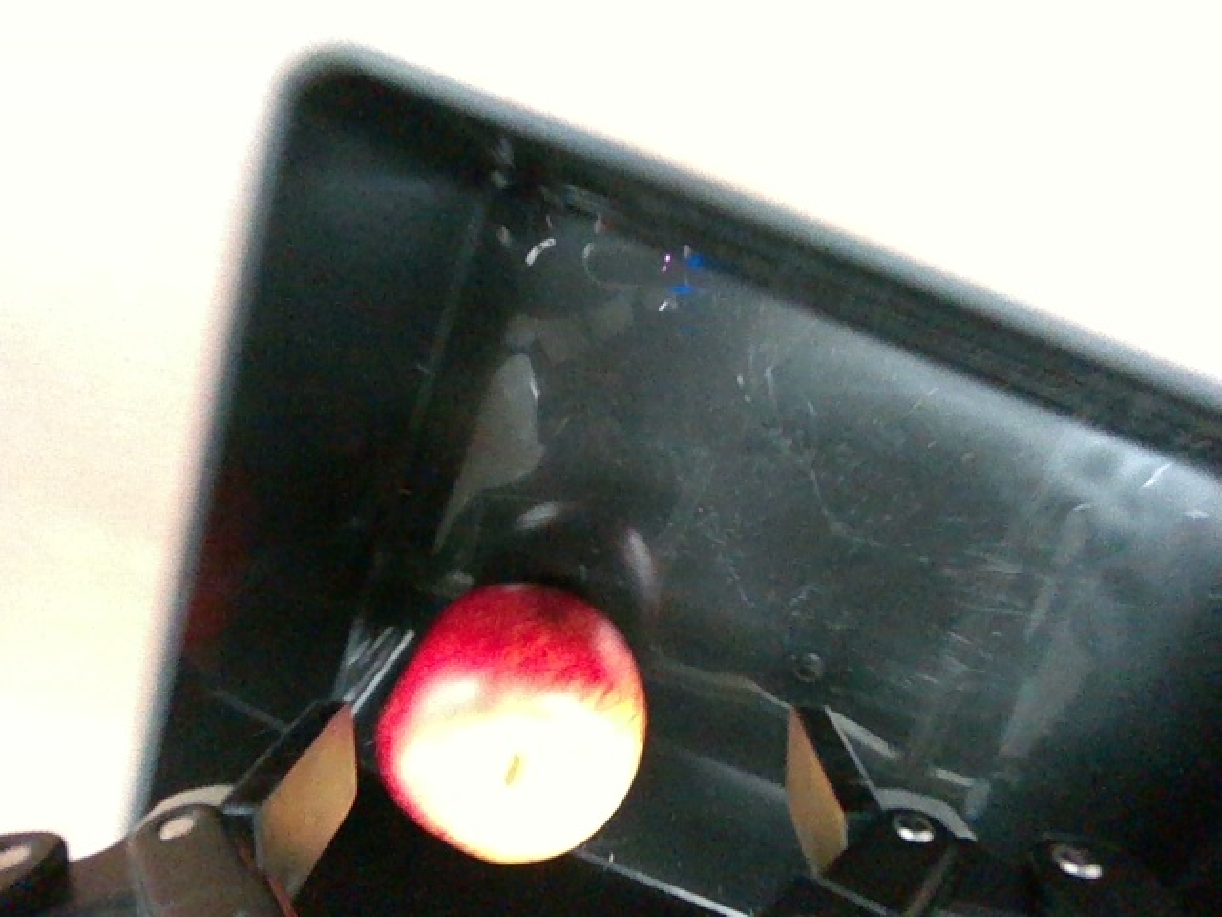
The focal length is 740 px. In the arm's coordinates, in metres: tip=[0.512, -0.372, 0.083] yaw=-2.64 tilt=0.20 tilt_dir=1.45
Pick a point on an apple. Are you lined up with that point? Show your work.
Apple: pixel (510, 726)
Going straight down, the gripper lands at: (595, 660)
Error right in the picture: about -0.020 m
Error up in the picture: about -0.009 m
Picture right, in the arm's axes = (cos(yaw), sin(yaw)) = (cos(-2.64), sin(-2.64)) = (-0.877, -0.481)
Picture up, in the arm's axes = (-sin(yaw), cos(yaw)) = (0.481, -0.877)
Move = error right * picture right + error up * picture up = -0.020 * (-0.877, -0.481) + (-0.009) * (0.481, -0.877) = (0.013, 0.018) m
Goal = tip + move = (0.512, -0.372) + (0.013, 0.018) = (0.525, -0.354) m
Length of the move = sqrt(0.013^2 + 0.018^2) = 0.022 m
Lined up (within 0.02 m)? 0.022 >= 0.02, so no
